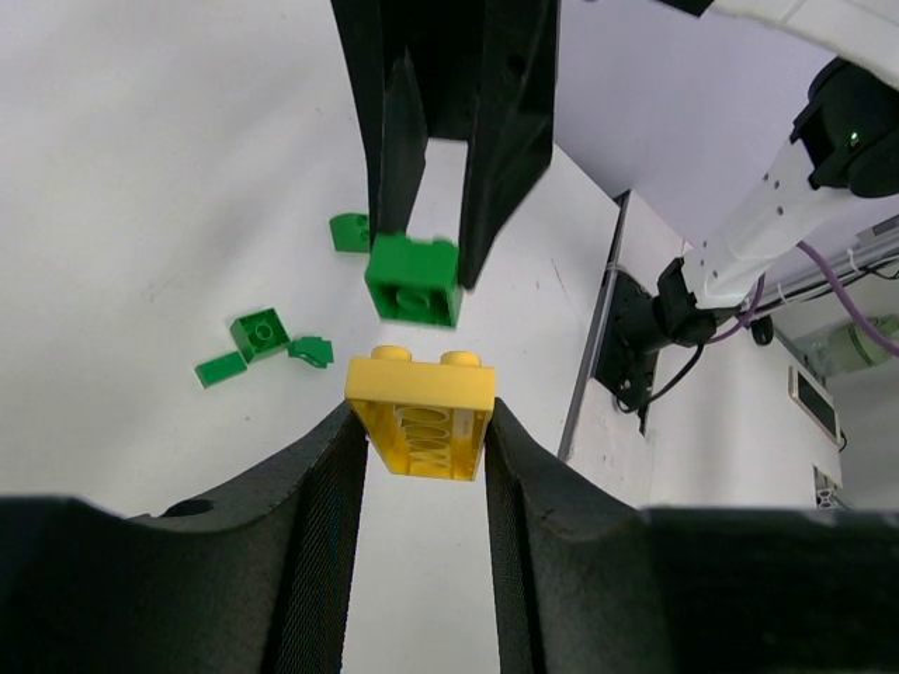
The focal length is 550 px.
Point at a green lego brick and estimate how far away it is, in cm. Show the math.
Pixel: (410, 274)
Endpoints: (365, 273), (457, 285)
Span in pixels = √((457 − 365)² + (285 − 273)²) = 93 px
Real span ≈ 3.3 cm
Distance from the camera = focal length × real span / span in pixels = 550 × 3.3 / 93 = 19.5 cm
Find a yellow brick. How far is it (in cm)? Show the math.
Pixel: (426, 413)
Endpoints: (351, 405), (489, 418)
Span in pixels = √((489 − 351)² + (418 − 405)²) = 139 px
Real span ≈ 3.1 cm
Distance from the camera = focal length × real span / span in pixels = 550 × 3.1 / 139 = 12.3 cm
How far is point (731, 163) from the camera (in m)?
0.80
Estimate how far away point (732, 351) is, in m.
0.89
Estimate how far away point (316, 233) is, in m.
0.50
